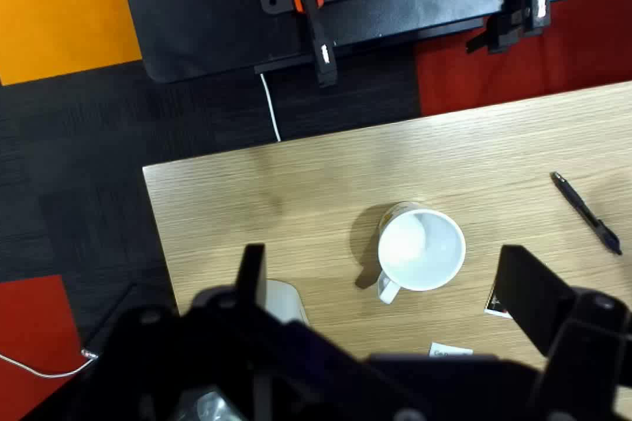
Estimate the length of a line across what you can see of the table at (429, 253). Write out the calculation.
True size ≈ 31.2 cm
Edge pixels: (406, 121), (445, 344)
Size in the image = √((445 - 406)² + (344 - 121)²) = 226 px
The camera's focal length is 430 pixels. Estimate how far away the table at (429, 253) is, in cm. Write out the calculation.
Distance = focal length × true size / size in the image = 430 × 31.2 / 226 = 59.4 cm
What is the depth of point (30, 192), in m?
1.362
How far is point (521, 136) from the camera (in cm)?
52.9
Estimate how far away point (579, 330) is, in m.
0.096
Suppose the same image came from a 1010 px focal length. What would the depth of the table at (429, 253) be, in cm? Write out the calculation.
Distance = focal length × true size / size in the image = 1010 × 31.2 / 226 = 139.4 cm
